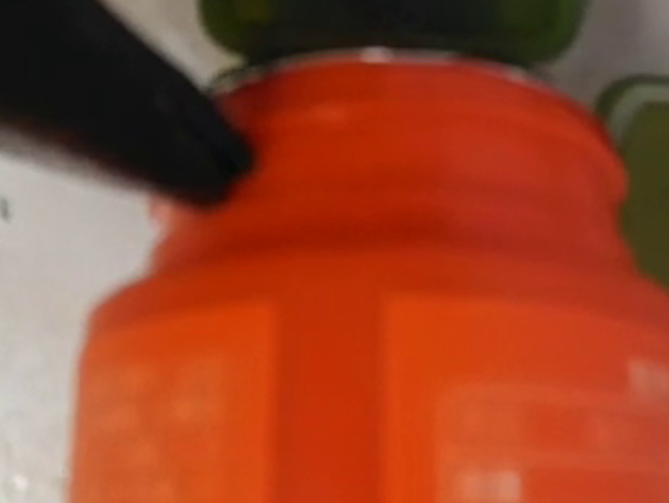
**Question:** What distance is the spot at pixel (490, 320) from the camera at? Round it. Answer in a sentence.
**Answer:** Along the camera's viewing axis, the spot at pixel (490, 320) is 0.07 metres out.

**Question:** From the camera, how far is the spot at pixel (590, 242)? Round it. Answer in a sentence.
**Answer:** The spot at pixel (590, 242) appears at a camera distance of 0.08 metres.

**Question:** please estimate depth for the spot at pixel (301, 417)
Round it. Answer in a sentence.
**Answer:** The z-distance from the camera to the spot at pixel (301, 417) is 0.07 metres.

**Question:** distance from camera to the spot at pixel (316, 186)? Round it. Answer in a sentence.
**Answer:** Seen from the camera, the spot at pixel (316, 186) lies at a depth of 0.08 metres.

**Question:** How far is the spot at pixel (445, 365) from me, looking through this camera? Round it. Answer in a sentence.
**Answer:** Measured from the camera, the spot at pixel (445, 365) is 0.07 metres away.

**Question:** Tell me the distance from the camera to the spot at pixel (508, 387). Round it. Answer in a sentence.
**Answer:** The range from the camera to the spot at pixel (508, 387) is 0.07 metres.

